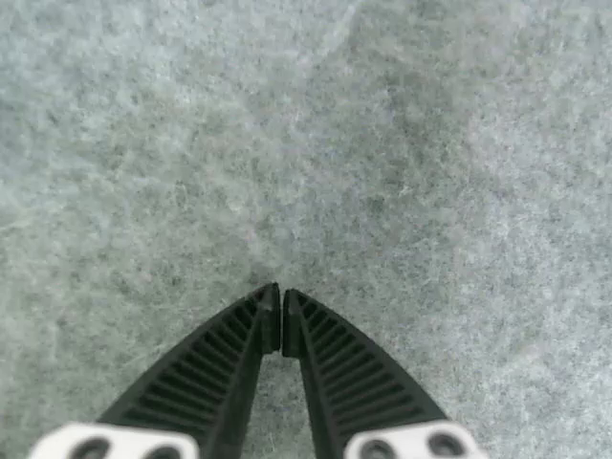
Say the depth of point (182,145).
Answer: 4.9 in
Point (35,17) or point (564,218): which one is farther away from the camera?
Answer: point (564,218)
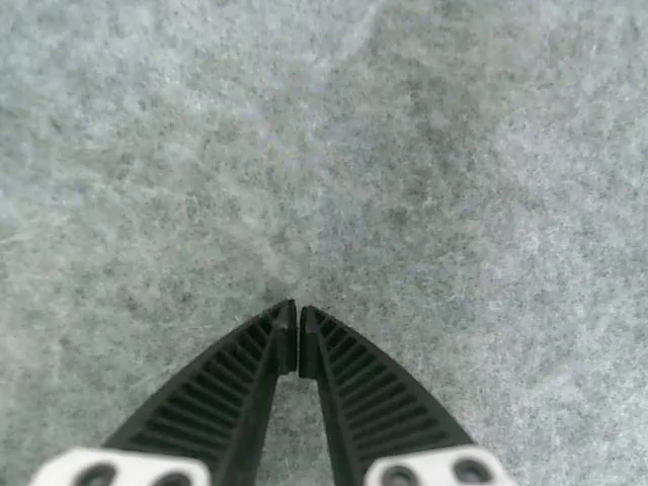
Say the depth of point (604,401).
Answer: 6.1 in
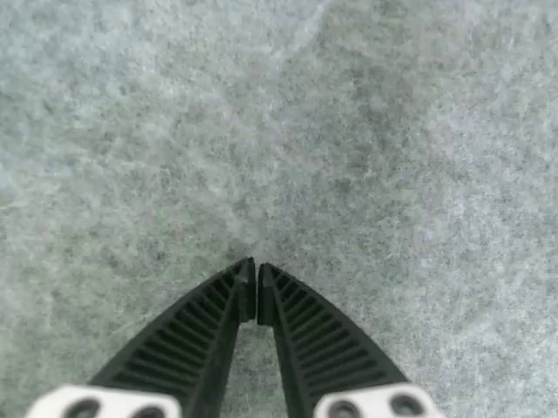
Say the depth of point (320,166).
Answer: 5.4 in
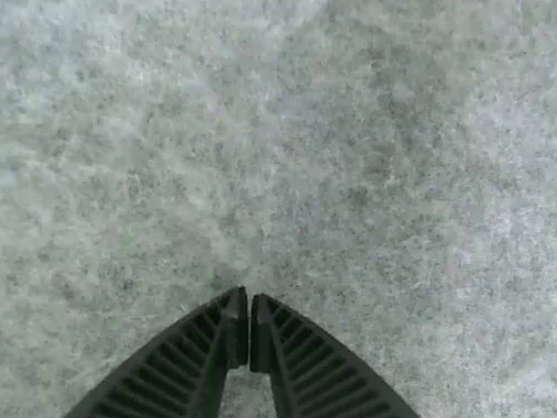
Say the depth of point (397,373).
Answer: 5.5 in
